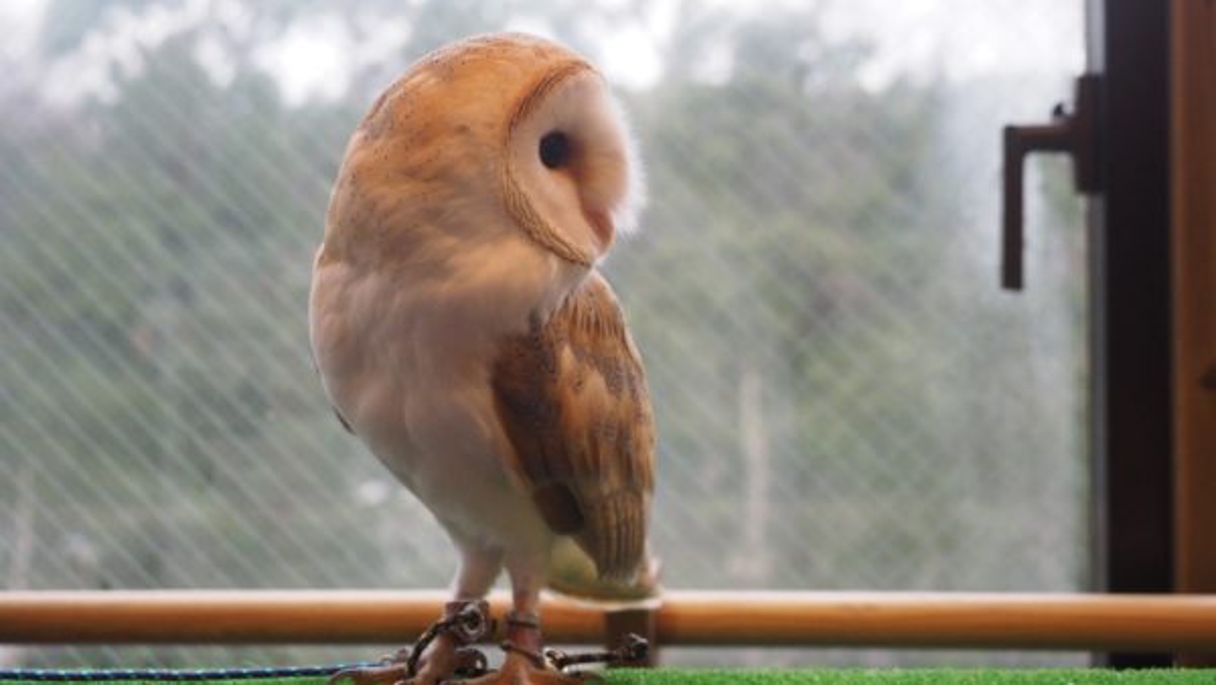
The segment joining point (x=1062, y=104) and the metal latch at (x=1048, y=140) has a length of 4.5 centimetres.
Point (x=625, y=527) and point (x=848, y=550) differ in depth, and the closer of them is point (x=625, y=527).
The estimated distance from point (x=625, y=527) to point (x=848, y=550) is 43.9 centimetres.
The distance between the lens and the metal latch at (x=1048, y=140) is 111.8 centimetres.
Along the camera's viewing axis, point (x=708, y=138) is 118.3 centimetres out.
